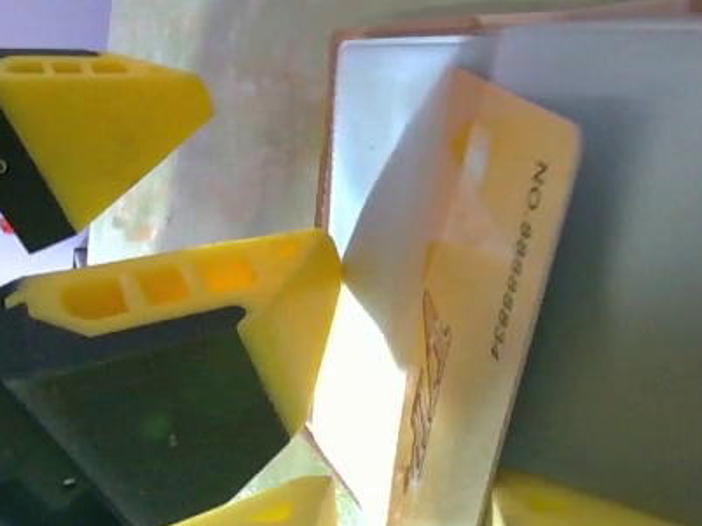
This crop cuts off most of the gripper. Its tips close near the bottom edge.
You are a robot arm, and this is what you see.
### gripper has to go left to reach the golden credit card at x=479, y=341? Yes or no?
no

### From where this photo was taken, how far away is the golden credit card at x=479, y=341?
10.2 centimetres

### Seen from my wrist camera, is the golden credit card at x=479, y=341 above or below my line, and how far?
up: 1.5 centimetres

